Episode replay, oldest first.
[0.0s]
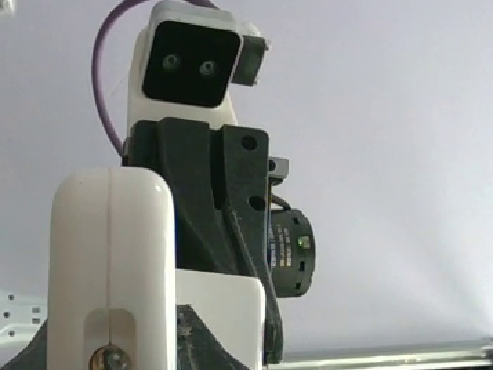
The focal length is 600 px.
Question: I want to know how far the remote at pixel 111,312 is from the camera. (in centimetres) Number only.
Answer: 8

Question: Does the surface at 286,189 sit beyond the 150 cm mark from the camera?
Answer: nope

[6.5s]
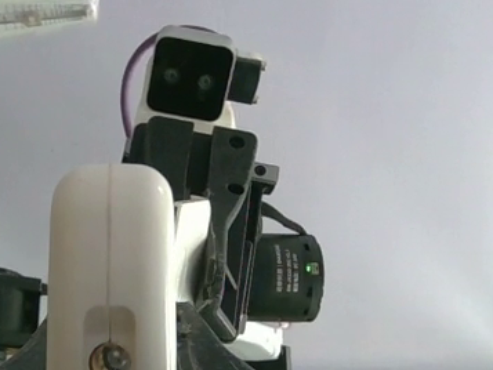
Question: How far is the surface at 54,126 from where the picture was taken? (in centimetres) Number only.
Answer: 79

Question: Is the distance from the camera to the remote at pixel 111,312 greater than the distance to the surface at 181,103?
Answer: nope

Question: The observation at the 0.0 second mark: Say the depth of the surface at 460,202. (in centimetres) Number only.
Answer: 98

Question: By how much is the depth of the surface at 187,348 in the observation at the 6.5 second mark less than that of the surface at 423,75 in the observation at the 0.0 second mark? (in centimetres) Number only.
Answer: 81

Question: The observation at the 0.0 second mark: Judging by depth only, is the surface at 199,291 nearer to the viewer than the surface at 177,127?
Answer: yep

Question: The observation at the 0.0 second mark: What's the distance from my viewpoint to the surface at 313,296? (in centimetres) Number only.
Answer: 96

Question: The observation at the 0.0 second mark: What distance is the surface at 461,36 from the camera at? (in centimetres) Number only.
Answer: 92

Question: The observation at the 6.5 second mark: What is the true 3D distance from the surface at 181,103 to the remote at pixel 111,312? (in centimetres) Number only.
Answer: 25

